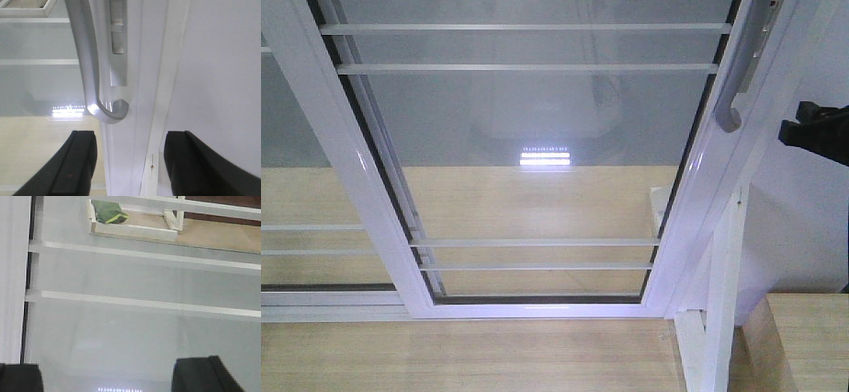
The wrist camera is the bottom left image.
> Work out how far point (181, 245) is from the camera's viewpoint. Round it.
I'd say 44 centimetres.
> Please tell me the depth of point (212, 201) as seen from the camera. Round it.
It's 42 centimetres away.
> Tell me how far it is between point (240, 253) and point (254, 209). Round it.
Somewhere around 5 centimetres.
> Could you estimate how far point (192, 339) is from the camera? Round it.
About 52 centimetres.
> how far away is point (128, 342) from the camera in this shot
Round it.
It's 52 centimetres away.
